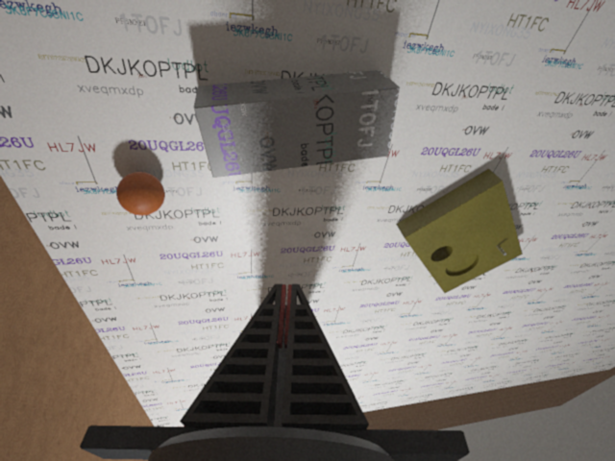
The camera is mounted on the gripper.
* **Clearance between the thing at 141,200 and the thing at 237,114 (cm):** 5.9
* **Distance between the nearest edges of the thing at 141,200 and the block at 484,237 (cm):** 29.5
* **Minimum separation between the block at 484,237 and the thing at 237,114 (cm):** 14.6
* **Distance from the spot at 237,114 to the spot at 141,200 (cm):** 12.6
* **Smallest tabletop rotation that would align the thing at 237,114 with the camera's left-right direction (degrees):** 1
